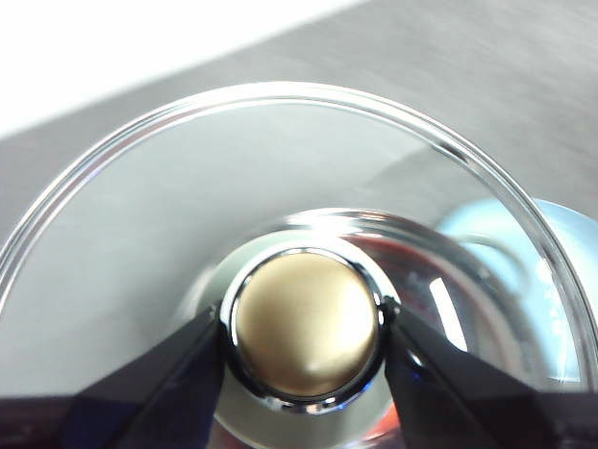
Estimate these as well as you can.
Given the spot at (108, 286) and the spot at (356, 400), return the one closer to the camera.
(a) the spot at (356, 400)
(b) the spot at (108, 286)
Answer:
a
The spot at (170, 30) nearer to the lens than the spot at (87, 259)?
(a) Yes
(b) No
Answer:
b
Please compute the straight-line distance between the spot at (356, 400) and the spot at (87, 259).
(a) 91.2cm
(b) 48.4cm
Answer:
b
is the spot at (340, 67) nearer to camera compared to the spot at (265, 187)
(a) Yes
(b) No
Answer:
b
